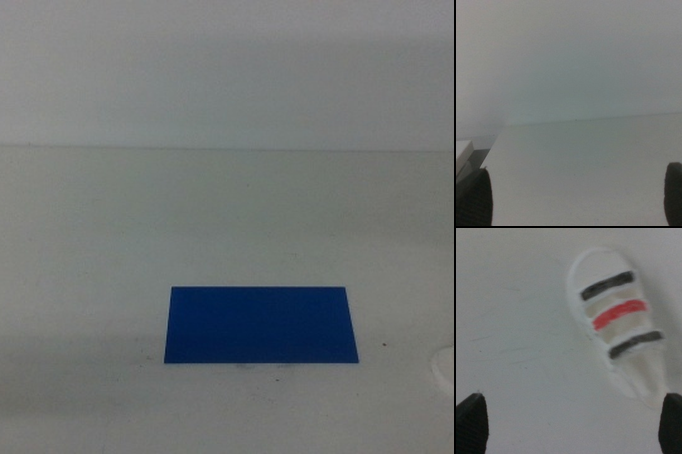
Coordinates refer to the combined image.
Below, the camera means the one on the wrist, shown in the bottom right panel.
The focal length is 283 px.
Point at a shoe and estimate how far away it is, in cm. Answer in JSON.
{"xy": [618, 328], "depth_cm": 19.7}
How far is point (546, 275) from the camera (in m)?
0.22
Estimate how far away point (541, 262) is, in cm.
22.0
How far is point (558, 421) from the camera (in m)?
0.25
